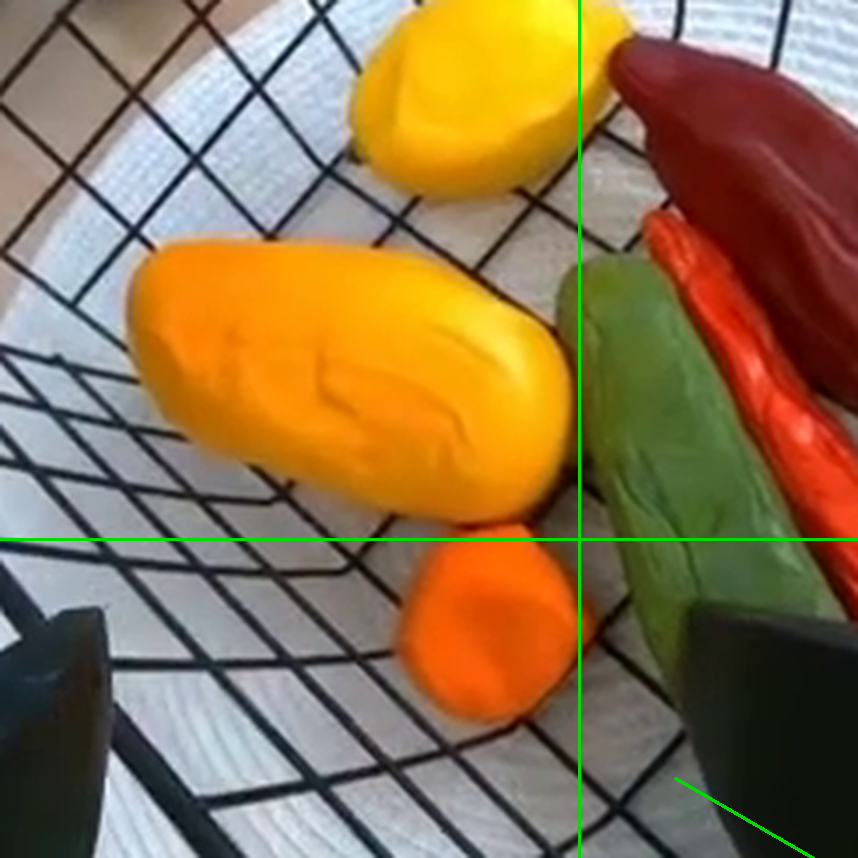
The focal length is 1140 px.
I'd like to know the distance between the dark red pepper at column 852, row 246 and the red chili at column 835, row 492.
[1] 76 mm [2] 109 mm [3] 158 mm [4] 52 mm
4
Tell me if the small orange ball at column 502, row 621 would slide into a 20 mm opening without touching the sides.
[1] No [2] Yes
1
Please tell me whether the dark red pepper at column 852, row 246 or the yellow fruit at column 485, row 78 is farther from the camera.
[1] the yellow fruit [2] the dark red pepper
1
